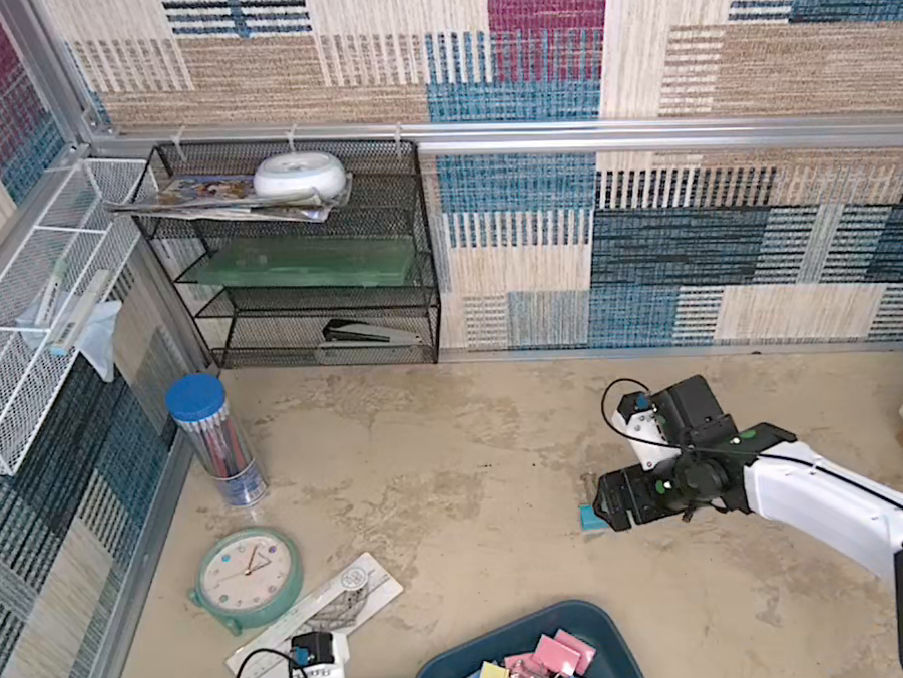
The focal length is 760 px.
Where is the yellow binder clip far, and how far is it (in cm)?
(493, 677), 84.7 cm
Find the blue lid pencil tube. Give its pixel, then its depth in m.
(195, 399), 0.919 m
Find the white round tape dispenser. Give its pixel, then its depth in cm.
(288, 174), 90.1 cm
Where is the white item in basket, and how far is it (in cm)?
(87, 330), 79.5 cm
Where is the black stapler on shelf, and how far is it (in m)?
(333, 328), 1.125 m
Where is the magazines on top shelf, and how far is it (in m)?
(220, 197), 0.937 m
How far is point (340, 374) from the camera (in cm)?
121.0
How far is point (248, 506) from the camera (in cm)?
105.5
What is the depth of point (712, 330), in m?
1.252
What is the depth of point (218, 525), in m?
1.037
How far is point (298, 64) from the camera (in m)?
0.895
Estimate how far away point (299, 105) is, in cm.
94.0
